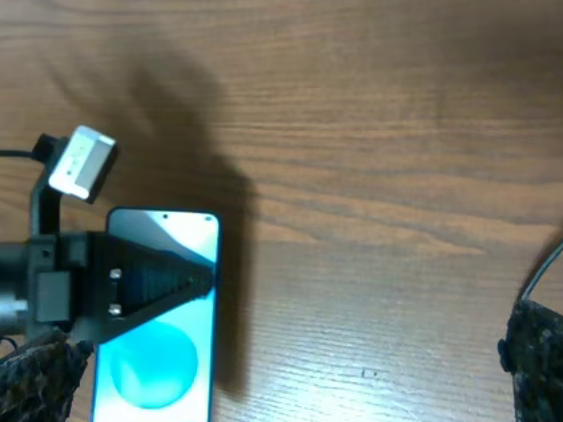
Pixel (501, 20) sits 29.0 cm from the camera.
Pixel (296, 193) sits 32.8 cm from the camera.
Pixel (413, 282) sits 29.3 cm from the camera.
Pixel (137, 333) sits 28.7 cm from the camera.
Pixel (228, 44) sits 36.3 cm from the camera.
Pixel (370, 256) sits 30.4 cm from the camera.
